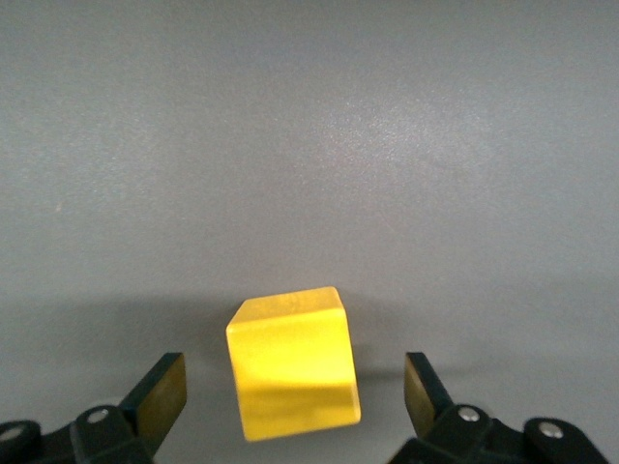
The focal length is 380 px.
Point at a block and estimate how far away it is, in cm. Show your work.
Pixel: (288, 338)
Edges: (234, 373), (351, 353)
Size in the image = sqrt((351 - 234)**2 + (373 - 353)**2) = 119 px
True size ~ 4.6 cm
Distance = focal length * true size / size in the image = 380 * 4.6 / 119 = 14.7 cm
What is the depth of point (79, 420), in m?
0.104
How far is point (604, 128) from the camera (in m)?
0.207
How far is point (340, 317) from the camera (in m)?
0.146
